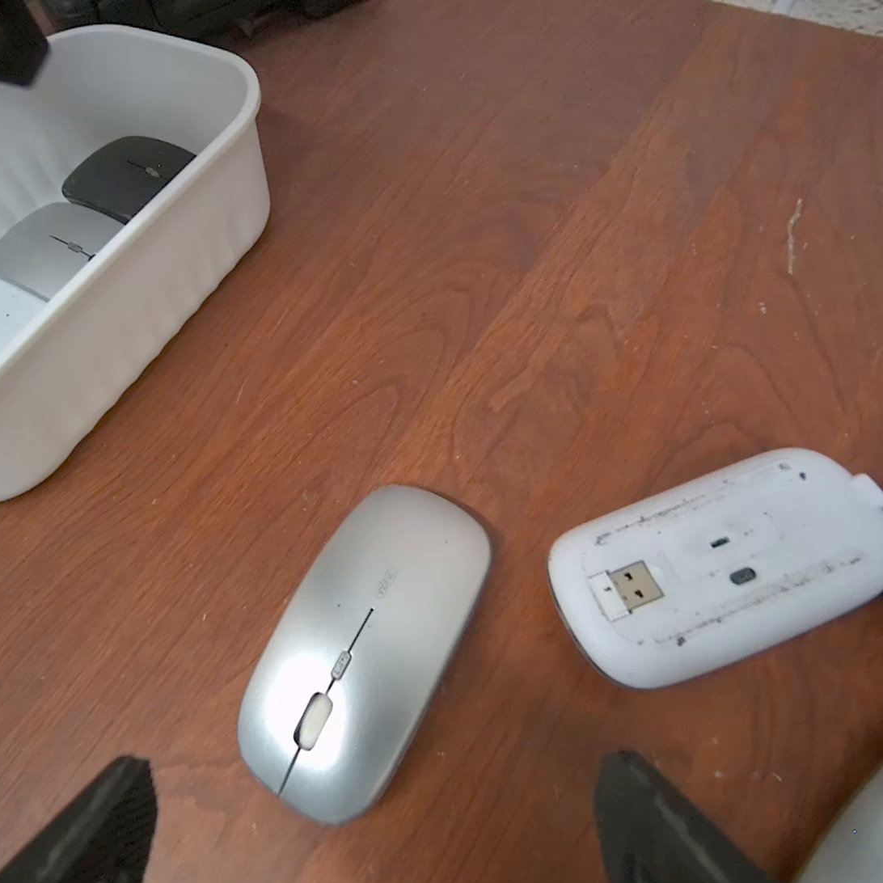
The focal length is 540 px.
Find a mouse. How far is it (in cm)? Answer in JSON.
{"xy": [364, 641], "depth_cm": 17.8}
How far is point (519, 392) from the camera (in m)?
0.239
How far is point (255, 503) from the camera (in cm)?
22.8
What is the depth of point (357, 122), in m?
0.332
